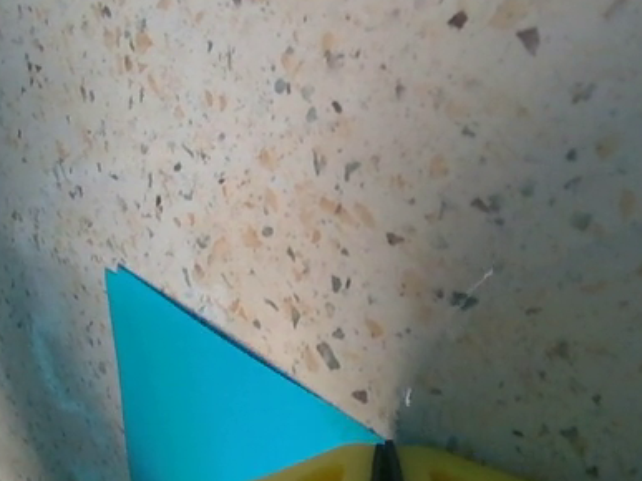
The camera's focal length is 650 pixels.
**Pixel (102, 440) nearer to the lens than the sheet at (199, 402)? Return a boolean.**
false

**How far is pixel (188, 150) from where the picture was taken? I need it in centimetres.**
11.0 centimetres

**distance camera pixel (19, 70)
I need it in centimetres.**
14.7 centimetres

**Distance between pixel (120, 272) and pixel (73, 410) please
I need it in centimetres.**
6.4 centimetres

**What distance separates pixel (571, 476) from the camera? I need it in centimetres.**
7.3 centimetres

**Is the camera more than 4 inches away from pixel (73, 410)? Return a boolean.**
true

